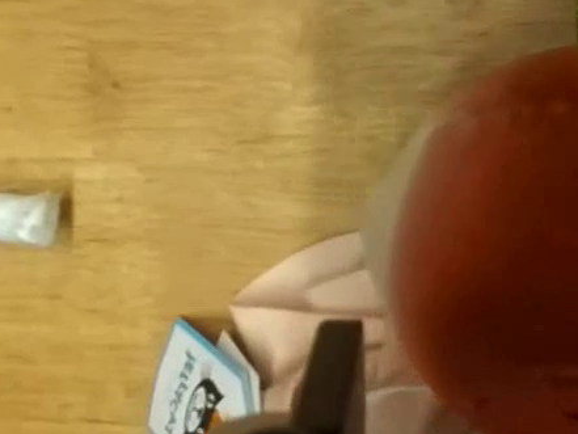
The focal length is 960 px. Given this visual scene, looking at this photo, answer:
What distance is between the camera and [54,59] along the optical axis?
0.848ft

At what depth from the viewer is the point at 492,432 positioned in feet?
0.583

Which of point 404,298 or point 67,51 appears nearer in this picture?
point 404,298

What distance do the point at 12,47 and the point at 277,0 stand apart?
0.229 ft

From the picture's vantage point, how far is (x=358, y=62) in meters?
0.241

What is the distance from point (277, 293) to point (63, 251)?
59 mm

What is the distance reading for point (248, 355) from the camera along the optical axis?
0.842 ft

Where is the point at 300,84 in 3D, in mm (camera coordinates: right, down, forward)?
(3, -33, 246)

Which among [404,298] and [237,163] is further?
[237,163]

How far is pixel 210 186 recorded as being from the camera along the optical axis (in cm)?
25.6

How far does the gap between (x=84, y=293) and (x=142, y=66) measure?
0.207 ft

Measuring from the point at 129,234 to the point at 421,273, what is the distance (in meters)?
0.113

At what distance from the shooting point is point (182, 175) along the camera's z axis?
0.257m

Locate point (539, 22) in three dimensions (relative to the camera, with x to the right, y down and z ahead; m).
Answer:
(0.061, -0.048, 0.230)

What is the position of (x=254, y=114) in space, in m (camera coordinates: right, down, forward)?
(-0.008, -0.026, 0.250)

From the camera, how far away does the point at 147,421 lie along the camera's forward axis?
0.273 m

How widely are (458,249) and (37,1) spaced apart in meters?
0.142

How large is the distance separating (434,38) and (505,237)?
8.8 cm

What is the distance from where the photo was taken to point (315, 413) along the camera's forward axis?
12.8cm

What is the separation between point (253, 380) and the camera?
252mm
